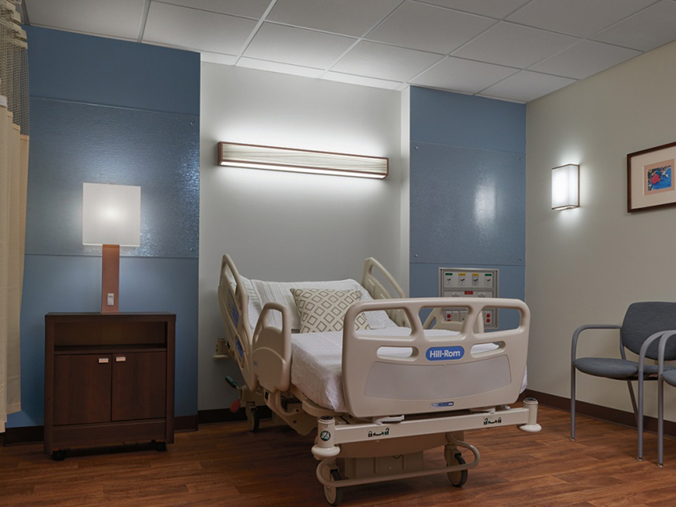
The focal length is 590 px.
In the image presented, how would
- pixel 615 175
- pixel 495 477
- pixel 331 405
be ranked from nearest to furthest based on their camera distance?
pixel 331 405, pixel 495 477, pixel 615 175

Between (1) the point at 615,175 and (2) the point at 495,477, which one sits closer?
(2) the point at 495,477

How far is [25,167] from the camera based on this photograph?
12.3 ft

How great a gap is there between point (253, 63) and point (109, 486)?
10.7 feet

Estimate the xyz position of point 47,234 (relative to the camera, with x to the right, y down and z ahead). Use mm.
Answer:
(-1989, -128, 4050)

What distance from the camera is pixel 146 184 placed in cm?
430

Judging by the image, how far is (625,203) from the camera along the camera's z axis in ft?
15.1

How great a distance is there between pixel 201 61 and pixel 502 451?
3.64m

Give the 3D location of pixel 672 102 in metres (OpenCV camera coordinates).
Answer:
(2.40, -1.08, 4.23)

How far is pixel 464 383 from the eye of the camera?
267 cm

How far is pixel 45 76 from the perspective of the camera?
4086 mm

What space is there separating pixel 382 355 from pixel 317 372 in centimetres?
30

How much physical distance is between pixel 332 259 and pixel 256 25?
1.96 meters

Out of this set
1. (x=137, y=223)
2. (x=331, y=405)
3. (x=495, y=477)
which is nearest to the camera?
(x=331, y=405)

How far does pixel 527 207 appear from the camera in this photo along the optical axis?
5614 millimetres

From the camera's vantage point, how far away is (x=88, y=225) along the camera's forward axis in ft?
12.3

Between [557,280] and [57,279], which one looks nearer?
[57,279]

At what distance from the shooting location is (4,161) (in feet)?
9.39

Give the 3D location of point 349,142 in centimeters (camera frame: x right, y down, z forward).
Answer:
(10, -97, 516)

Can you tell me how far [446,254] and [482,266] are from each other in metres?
0.40

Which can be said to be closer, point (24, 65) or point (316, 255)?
point (24, 65)

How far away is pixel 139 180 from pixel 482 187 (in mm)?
3017

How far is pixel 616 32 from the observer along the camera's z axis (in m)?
4.07
